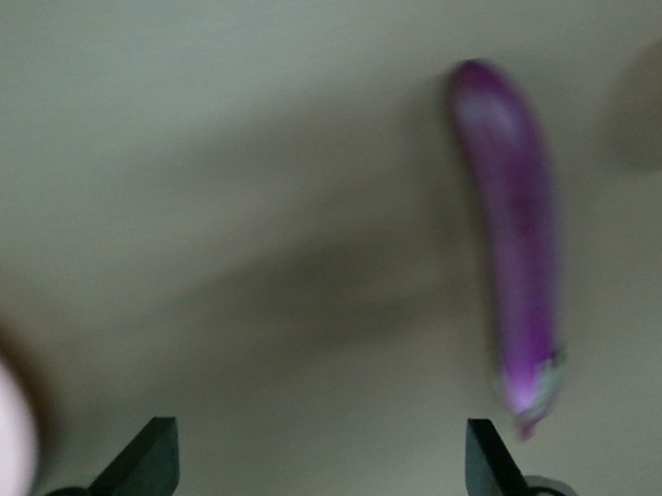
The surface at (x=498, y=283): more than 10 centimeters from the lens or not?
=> Yes
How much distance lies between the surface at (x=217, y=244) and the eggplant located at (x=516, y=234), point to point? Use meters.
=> About 0.168 meters.
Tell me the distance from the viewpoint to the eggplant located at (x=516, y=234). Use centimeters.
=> Close to 26.2 centimeters.
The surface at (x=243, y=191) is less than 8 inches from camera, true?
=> No
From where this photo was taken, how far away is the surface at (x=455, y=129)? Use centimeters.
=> That's 27.2 centimeters.
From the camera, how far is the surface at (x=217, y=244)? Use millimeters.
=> That's 282 millimeters.
